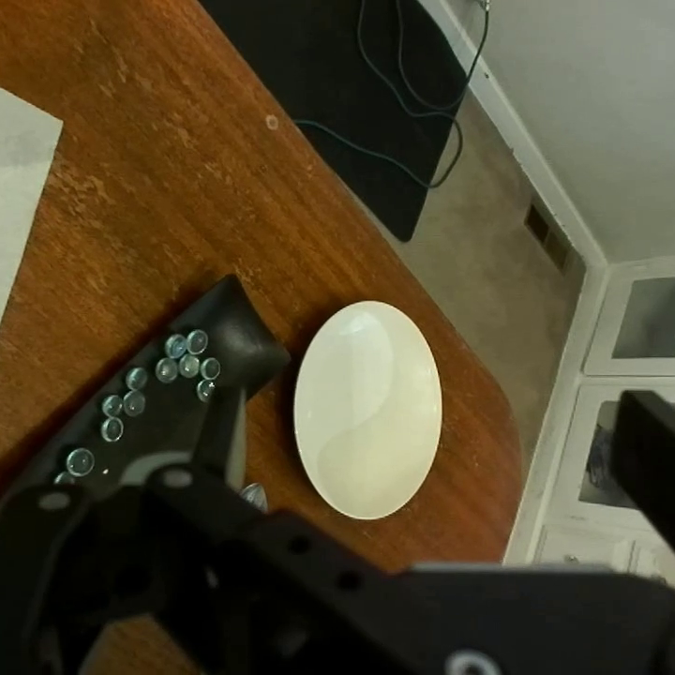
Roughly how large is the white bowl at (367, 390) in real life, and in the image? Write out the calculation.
Actual size ≈ 21.9 cm
Edges: (367, 301), (367, 518)
Size in pixels = 518 − 301 = 217 px
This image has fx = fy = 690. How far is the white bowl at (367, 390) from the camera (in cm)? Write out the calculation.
Distance from the camera = focal length × actual size ÷ size in pixels = 690 × 21.9 ÷ 217 = 69.6 cm
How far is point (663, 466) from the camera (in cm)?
13.9
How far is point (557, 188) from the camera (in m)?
2.520
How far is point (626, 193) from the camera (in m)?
2.414
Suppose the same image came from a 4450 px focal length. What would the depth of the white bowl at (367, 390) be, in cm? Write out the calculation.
Distance from the camera = focal length × actual size ÷ size in pixels = 4450 × 21.9 ÷ 217 = 449.1 cm
